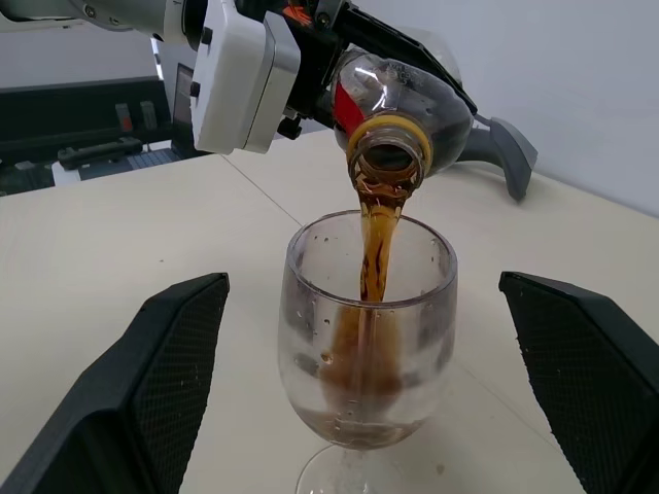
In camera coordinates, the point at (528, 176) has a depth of 521 millimeters.
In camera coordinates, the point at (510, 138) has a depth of 512 millimeters.
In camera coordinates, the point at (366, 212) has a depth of 143 millimeters.
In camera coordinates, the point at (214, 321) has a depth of 90 millimeters.
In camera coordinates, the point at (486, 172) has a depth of 606 millimeters.
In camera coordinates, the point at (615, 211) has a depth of 518 millimeters.
